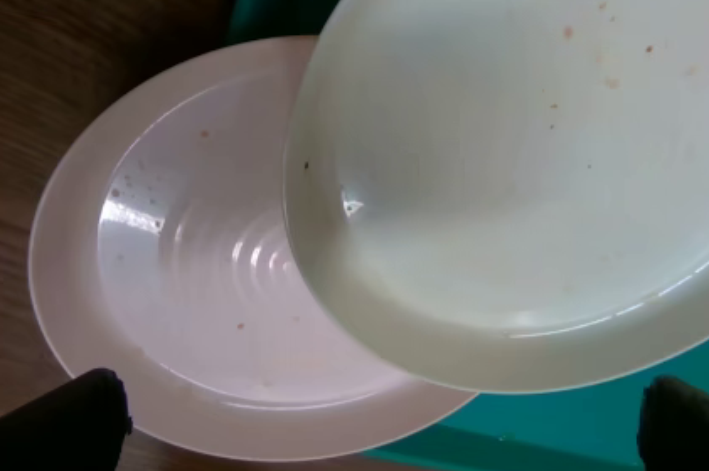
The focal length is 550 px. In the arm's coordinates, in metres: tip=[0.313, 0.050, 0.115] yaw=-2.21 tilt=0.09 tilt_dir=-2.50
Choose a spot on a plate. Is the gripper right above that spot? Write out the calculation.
Plate: pixel (172, 301)
Spot straight below the gripper: (358, 185)
Gap right in the picture ≈ -0.070 m
Gap up in the picture ≈ -0.053 m
Picture right, in the arm's axes = (cos(yaw), sin(yaw)) = (cos(-2.21), sin(-2.21)) = (-0.597, -0.803)
Picture up, in the arm's axes = (-sin(yaw), cos(yaw)) = (0.803, -0.597)
Move = gap right × picture right + gap up × picture up = -0.070 × (-0.597, -0.803) + (-0.053) × (0.803, -0.597) = (-0.001, 0.088) m
Goal = tip + move = (0.313, 0.050) + (-0.001, 0.088) = (0.312, 0.138) m
Length of the move = √((-0.001)² + 0.088²) = 0.088 m
Lined up (within 0.02 m)? 0.088 ≥ 0.02, so no
